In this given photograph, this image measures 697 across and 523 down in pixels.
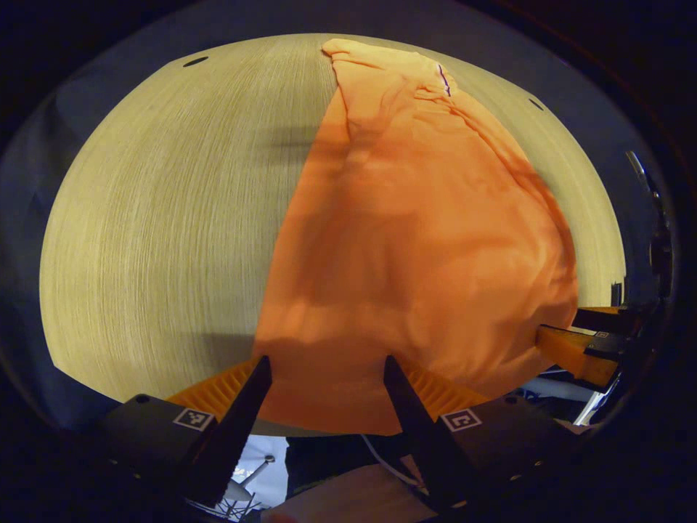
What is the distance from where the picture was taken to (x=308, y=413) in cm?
12.8

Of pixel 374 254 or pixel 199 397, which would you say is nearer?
pixel 199 397

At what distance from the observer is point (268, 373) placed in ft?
0.42

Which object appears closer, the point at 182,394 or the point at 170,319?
the point at 182,394

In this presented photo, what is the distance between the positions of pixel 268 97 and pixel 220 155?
4.18 inches

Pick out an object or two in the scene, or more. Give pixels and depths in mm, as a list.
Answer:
- wooden table [167,240]: 142 mm

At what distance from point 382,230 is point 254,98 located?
0.22 m

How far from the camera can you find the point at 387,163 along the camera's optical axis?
0.17 meters

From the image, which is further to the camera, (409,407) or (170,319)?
(170,319)

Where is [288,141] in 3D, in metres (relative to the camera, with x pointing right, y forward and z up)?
(-0.050, 0.176, 0.122)

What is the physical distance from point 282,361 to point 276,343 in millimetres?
15

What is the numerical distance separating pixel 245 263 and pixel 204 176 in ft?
0.32

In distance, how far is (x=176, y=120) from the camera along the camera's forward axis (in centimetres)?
16.2

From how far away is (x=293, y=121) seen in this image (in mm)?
182

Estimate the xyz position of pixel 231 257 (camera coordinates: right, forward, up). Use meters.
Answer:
(-0.083, 0.149, 0.004)

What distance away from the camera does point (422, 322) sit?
14.7 cm

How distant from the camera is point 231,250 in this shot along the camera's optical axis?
150mm

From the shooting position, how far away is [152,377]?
116mm
